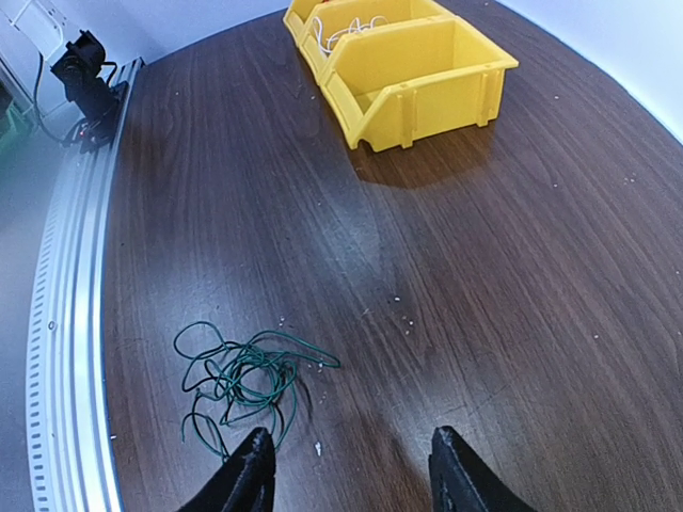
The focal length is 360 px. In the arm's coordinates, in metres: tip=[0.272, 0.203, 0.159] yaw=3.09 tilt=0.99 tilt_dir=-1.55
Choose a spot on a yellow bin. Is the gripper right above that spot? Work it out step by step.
Yellow bin: pixel (392, 95)
Where the gripper would land: (378, 455)
Gap right in the image ≈ 0.030 m
Gap up in the image ≈ 0.262 m
Image right, in the arm's axes = (cos(yaw), sin(yaw)) = (cos(3.09), sin(3.09)) = (-0.999, 0.052)
Image up, in the arm's axes = (-sin(yaw), cos(yaw)) = (-0.052, -0.999)
Move = gap right × image right + gap up × image up = 0.030 × (-0.999, 0.052) + 0.262 × (-0.052, -0.999) = (-0.044, -0.260) m
New position = tip + move = (0.272, 0.203) + (-0.044, -0.260) = (0.228, -0.057) m
Length of the move = √((-0.044)² + (-0.260)²) = 0.264 m
Lined up (within 0.02 m)? 0.264 ≥ 0.02, so no
